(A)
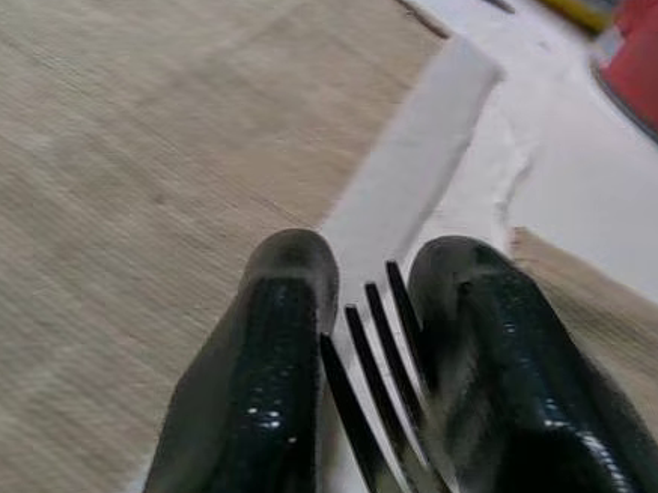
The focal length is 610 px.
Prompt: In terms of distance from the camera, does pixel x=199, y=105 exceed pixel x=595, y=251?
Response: no

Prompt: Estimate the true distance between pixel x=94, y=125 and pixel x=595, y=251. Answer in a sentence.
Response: In the real scene, pixel x=94, y=125 and pixel x=595, y=251 are separated by 13.4 cm, point to point.

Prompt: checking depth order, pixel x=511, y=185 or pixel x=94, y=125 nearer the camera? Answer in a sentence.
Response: In the comparison between pixel x=511, y=185 and pixel x=94, y=125, the closer to the camera is pixel x=94, y=125.

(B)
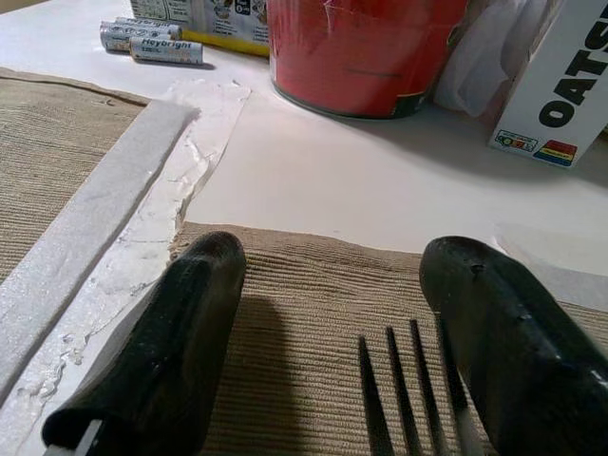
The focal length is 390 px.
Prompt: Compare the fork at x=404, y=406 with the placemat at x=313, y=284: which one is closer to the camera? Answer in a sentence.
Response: In the comparison between the fork at x=404, y=406 and the placemat at x=313, y=284, the closer to the camera is the fork.

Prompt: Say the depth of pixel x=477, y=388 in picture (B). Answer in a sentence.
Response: In camera coordinates, pixel x=477, y=388 in picture (B) has a depth of 7.9 cm.

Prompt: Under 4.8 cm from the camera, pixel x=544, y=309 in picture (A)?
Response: no

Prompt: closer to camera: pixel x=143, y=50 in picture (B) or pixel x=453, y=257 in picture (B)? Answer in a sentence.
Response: Of pixel x=143, y=50 in picture (B) and pixel x=453, y=257 in picture (B), nearest the camera position is pixel x=453, y=257 in picture (B).

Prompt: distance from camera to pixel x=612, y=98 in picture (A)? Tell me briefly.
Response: Pixel x=612, y=98 in picture (A) is at a depth of 25.7 cm.

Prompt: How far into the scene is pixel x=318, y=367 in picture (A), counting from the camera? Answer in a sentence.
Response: The image puts pixel x=318, y=367 in picture (A) at a depth of 7.5 cm.

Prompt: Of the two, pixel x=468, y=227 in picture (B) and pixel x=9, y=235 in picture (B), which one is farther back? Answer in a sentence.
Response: Of pixel x=468, y=227 in picture (B) and pixel x=9, y=235 in picture (B), the camera is farther from pixel x=468, y=227 in picture (B).

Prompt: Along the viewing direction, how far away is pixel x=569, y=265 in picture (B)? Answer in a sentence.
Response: From where the picture was taken, pixel x=569, y=265 in picture (B) is about 14.4 cm away.

